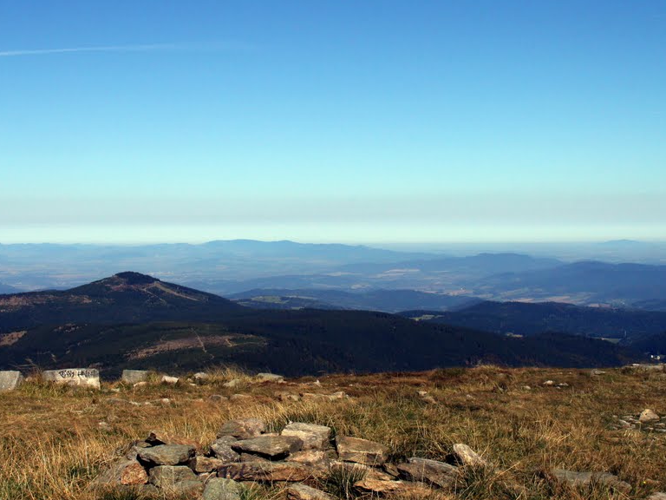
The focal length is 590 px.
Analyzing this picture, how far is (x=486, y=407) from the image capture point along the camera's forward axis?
47.9 ft

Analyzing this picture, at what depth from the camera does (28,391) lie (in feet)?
49.1

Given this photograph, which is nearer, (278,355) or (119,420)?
(119,420)

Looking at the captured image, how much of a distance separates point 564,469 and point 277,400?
7.73m

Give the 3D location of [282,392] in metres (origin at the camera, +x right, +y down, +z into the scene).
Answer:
(-1.44, 4.02, 16.38)

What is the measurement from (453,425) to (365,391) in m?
6.35

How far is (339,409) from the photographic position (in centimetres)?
1200

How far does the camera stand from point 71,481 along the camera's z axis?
286 inches

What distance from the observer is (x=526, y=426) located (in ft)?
38.7

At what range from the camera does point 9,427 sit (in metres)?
10.7

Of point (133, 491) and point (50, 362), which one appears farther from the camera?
point (50, 362)

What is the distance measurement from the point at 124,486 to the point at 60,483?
2.51ft

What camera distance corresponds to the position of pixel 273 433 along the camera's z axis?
994 centimetres

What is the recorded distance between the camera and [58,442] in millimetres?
9644

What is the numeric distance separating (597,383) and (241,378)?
1154 cm

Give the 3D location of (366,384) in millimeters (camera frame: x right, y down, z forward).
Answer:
(1073, 4412, 19296)

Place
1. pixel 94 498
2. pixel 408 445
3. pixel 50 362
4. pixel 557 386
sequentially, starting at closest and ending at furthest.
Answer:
1. pixel 94 498
2. pixel 408 445
3. pixel 557 386
4. pixel 50 362

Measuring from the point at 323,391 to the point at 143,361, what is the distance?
5309 cm

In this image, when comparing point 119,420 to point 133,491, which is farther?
point 119,420

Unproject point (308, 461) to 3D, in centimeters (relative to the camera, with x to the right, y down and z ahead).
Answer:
(-37, 309, 855)

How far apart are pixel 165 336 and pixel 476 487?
2942 inches

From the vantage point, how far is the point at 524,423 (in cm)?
1219

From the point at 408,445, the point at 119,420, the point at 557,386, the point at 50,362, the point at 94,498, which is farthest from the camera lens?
the point at 50,362
